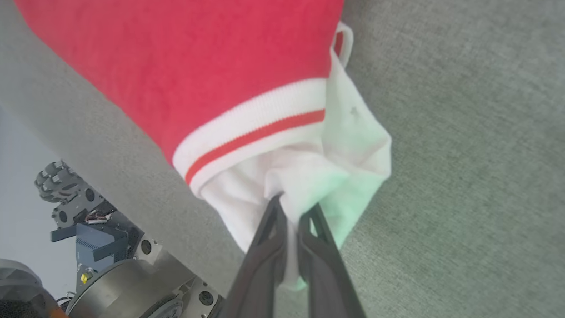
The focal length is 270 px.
Query: Tell me the distance from the viewpoint to pixel (x=189, y=232). No need to be exact.
Result: Maybe 187 mm.
Query: Tell me the distance from the viewpoint to pixel (x=528, y=248). No need to be exact.
Result: Maybe 113 mm.
Query: Tell me the distance from the viewpoint to pixel (x=512, y=36). No need to be exact.
Result: Maybe 102 mm.
Query: Tell me the distance from the viewpoint to pixel (x=512, y=105). No need to be exact.
Result: Maybe 105 mm.
Query: Tell me the distance from the viewpoint to pixel (x=458, y=39). No need to be exact.
Result: Maybe 108 mm.
Query: Tell me the distance from the viewpoint to pixel (x=94, y=174). No need to be exact.
Result: Maybe 211 mm.
Query: Estimate how far from the lens pixel (x=456, y=105) is. No need to be exact.
Result: The depth is 113 mm.
Query: How long would a straight line from pixel (x=94, y=174) to pixel (x=456, y=105) be? No need to be exact.
Result: That's roughly 240 mm.
